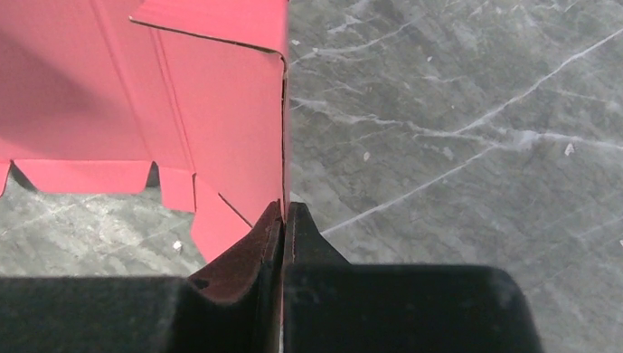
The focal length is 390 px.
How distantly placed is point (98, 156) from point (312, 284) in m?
0.216

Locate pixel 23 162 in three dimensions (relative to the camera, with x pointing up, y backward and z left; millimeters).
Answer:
(8, -216, 163)

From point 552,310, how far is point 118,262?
28.9cm

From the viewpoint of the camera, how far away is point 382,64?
250 mm

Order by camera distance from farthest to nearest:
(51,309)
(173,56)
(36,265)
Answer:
(36,265) > (173,56) > (51,309)

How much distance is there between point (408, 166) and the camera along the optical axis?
0.256 m

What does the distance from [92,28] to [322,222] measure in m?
0.164

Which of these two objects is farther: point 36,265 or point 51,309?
point 36,265

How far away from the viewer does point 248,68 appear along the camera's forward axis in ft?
0.422

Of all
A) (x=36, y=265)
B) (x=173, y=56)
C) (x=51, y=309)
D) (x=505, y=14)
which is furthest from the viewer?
(x=505, y=14)

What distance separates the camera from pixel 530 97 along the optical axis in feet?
0.858

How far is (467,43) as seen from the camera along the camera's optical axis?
0.255 meters

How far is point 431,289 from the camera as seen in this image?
34 millimetres

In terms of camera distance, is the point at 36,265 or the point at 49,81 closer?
the point at 49,81

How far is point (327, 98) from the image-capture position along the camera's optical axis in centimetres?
24.8

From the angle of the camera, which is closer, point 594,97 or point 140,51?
point 140,51

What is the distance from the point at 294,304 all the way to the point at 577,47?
0.309m

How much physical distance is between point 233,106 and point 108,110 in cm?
7.8

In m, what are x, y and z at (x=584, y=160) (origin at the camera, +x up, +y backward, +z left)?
(0.011, -0.269, -0.186)

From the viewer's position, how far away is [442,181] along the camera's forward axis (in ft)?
0.850

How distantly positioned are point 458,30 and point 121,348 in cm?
27.2

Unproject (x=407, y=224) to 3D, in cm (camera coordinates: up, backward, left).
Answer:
(-3.1, -25.8, -6.2)

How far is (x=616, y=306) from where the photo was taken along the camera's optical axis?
27.8 centimetres
